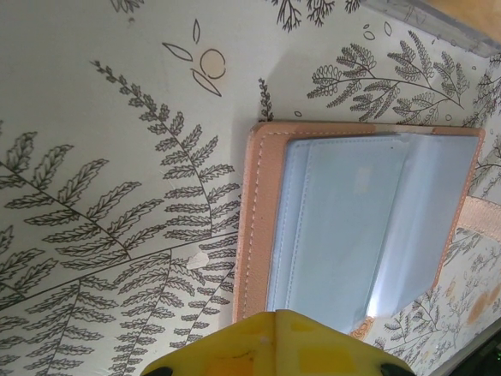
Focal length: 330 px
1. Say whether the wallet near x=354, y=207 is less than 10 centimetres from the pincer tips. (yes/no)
yes
